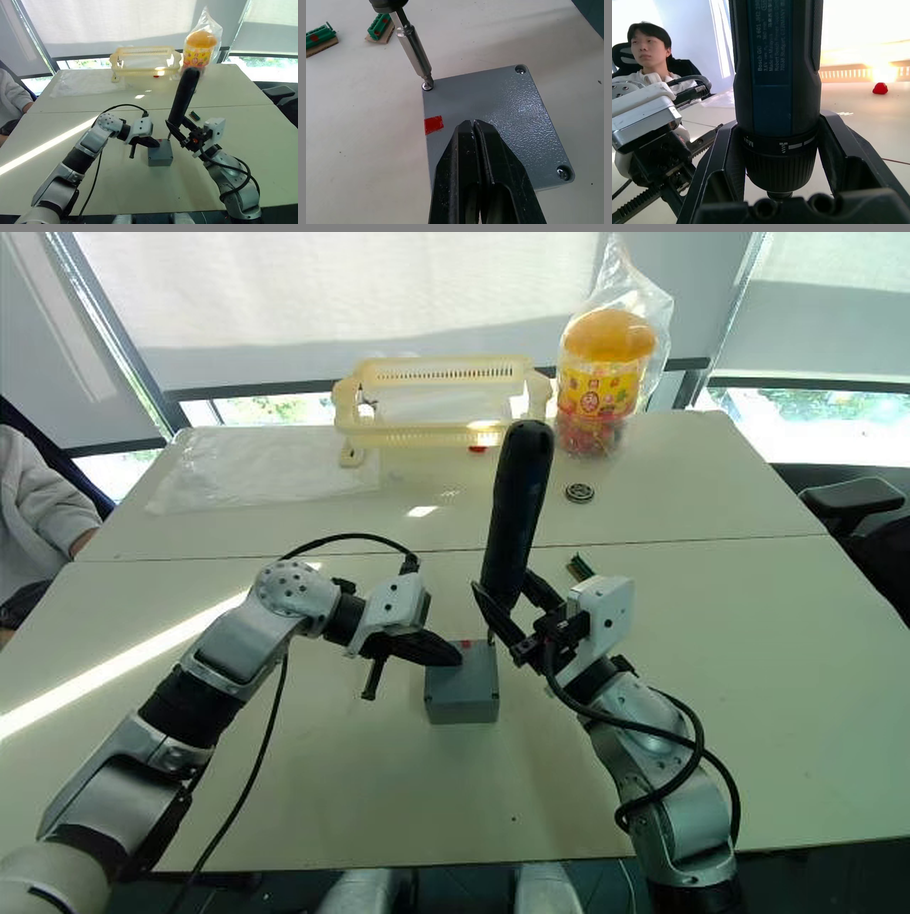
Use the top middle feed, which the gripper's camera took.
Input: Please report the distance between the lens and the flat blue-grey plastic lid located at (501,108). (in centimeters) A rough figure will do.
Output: 11 cm.
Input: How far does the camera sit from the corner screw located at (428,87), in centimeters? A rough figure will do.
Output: 12 cm.
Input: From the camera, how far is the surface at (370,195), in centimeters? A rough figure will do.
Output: 14 cm.
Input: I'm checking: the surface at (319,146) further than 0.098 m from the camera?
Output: Yes.
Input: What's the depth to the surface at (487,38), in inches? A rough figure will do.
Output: 8 in.
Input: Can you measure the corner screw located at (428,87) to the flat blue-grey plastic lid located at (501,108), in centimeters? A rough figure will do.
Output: 5 cm.
